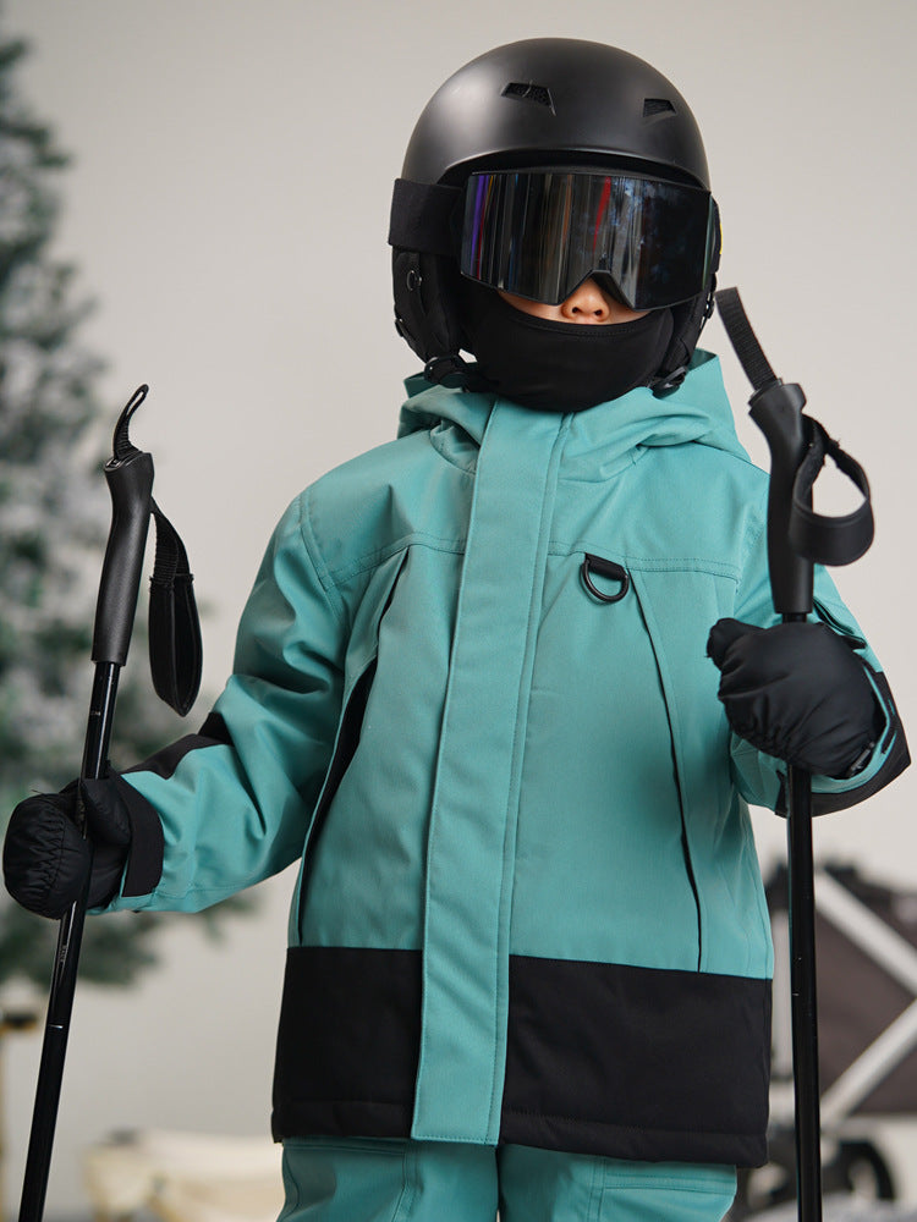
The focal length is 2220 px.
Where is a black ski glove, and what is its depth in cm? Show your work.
Position in the image: (797, 694)
Opposite edges: (713, 626), (871, 753)
Size in pixels = √((871 - 713)² + (753 - 626)²) = 203 px
Physical size ≈ 13.0 cm
Depth = focal length × physical size / size in pixels = 2220 × 13.0 / 203 = 142.2 cm
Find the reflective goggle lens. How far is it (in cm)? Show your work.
Position in the image: (586, 234)
Opposite edges: (464, 226), (710, 243)
Size in pixels = √((710 - 464)² + (243 - 226)²) = 247 px
Physical size ≈ 18.1 cm
Depth = focal length × physical size / size in pixels = 2220 × 18.1 / 247 = 162.7 cm
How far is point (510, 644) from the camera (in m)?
1.57
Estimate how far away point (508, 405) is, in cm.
167.5
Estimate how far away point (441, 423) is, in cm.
172.2
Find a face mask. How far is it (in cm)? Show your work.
Position in the image: (560, 352)
Opposite edges: (470, 342), (658, 364)
Size in pixels = √((658 - 470)² + (364 - 342)²) = 189 px
Physical size ≈ 14.0 cm
Depth = focal length × physical size / size in pixels = 2220 × 14.0 / 189 = 164.4 cm
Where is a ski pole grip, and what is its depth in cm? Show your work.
Position in the image: (780, 493)
Opposite edges: (778, 380), (790, 612)
Size in pixels = √((790 - 778)² + (612 - 380)²) = 232 px
Physical size ≈ 15.2 cm
Depth = focal length × physical size / size in pixels = 2220 × 15.2 / 232 = 145.4 cm
